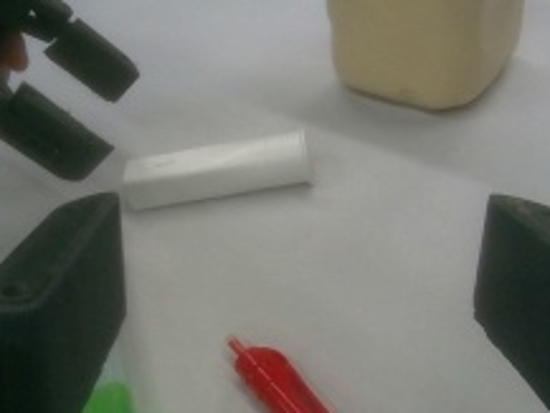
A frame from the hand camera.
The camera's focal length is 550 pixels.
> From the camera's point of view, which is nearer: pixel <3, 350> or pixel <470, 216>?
pixel <3, 350>
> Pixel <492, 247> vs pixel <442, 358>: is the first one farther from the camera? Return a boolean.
false
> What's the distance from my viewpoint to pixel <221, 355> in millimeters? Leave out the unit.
204
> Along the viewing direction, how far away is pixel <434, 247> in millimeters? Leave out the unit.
226
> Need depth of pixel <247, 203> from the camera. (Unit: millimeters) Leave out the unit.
261
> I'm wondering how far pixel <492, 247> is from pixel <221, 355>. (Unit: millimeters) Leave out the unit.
131
